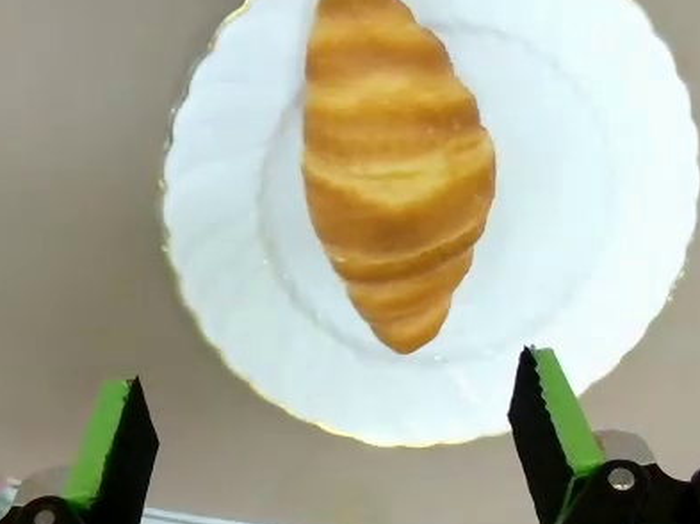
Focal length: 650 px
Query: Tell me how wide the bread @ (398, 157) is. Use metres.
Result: about 0.067 metres
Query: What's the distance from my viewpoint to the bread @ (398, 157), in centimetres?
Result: about 20.8 centimetres
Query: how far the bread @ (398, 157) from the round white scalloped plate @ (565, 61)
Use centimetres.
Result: about 8.2 centimetres
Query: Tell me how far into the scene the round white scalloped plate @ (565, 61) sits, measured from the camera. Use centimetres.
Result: about 22.5 centimetres
